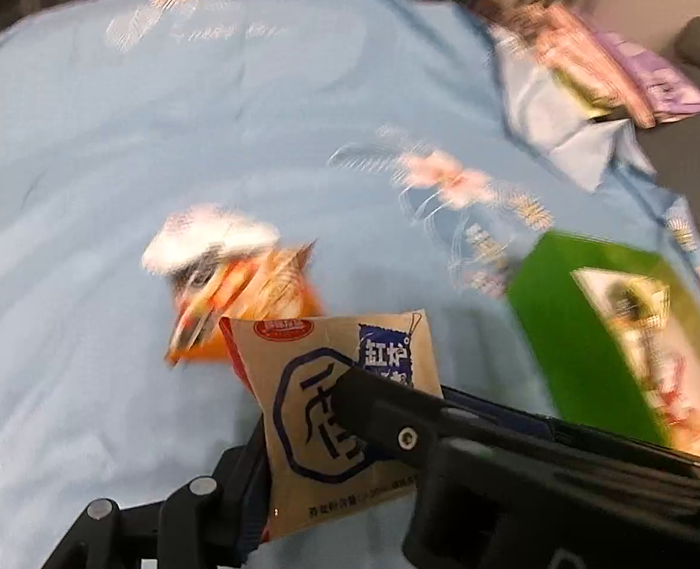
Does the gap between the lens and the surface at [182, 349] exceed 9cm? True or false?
true
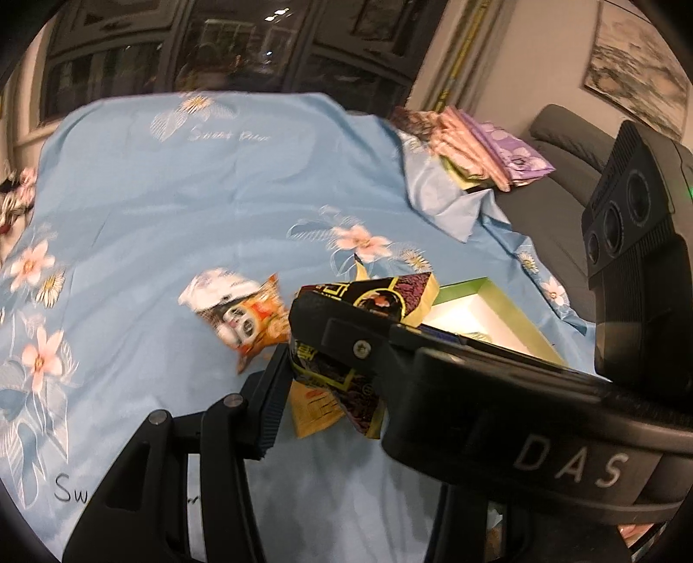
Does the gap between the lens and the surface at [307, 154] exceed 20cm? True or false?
true
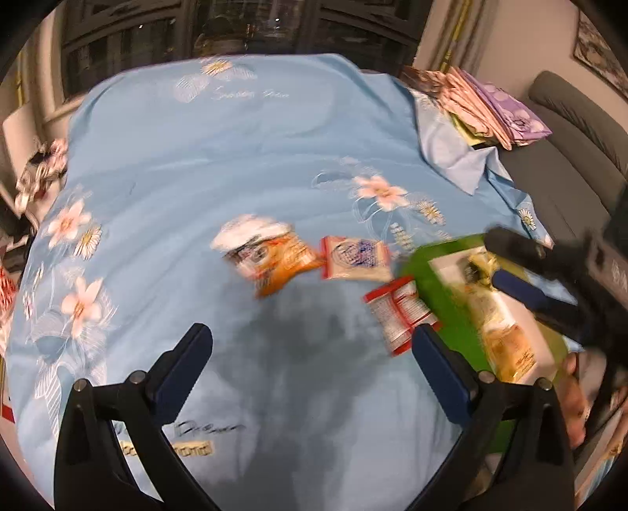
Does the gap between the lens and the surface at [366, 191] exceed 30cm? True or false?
true
